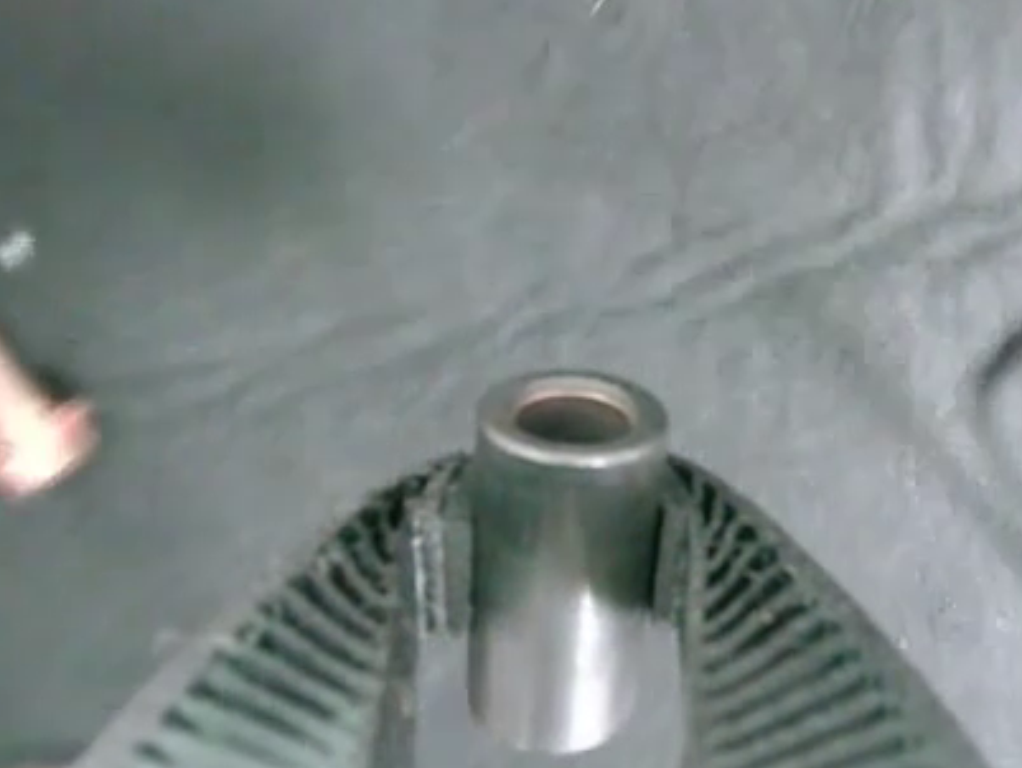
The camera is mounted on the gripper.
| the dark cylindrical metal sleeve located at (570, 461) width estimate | 19 mm. |
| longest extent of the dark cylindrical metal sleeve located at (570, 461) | 41 mm. |
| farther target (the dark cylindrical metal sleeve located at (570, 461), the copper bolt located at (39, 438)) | The copper bolt. |
